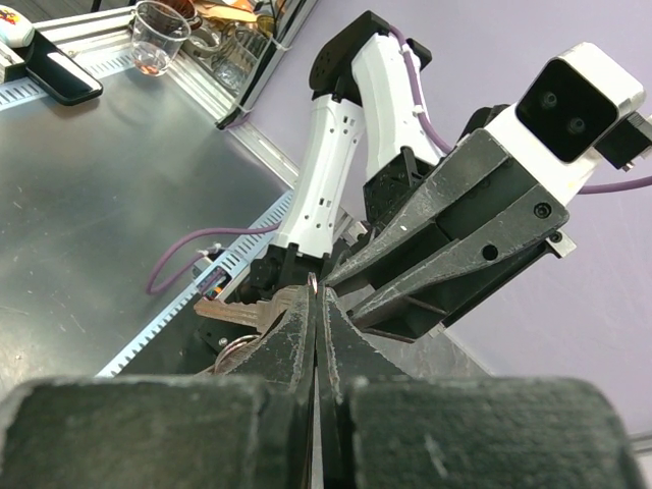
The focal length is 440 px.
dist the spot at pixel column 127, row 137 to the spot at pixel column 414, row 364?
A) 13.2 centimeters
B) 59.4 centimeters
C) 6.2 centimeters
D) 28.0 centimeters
B
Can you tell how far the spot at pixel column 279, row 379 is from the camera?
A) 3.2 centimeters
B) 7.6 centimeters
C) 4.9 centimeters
B
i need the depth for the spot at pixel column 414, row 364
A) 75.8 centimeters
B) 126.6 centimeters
A
